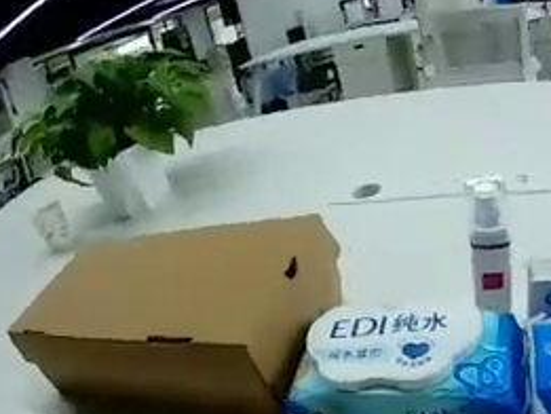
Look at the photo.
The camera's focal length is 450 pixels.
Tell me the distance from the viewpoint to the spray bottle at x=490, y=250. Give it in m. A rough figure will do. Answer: 0.27 meters
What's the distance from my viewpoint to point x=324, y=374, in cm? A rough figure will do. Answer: 24 centimeters
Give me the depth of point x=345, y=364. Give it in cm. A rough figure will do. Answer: 24 centimeters
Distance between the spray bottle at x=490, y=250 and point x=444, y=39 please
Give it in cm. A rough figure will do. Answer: 201 centimeters
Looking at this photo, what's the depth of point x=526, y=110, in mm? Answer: 735 millimeters
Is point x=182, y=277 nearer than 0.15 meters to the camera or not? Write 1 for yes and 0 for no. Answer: 0
